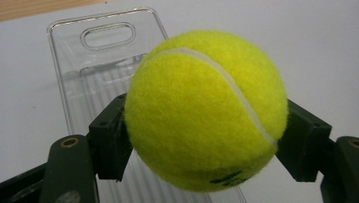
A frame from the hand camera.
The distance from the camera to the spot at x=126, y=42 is 9.5 in.
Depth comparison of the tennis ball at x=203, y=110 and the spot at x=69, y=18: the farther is the spot at x=69, y=18.
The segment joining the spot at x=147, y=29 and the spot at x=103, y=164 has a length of 7.4 in.
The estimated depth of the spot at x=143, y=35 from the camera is 9.1 in.
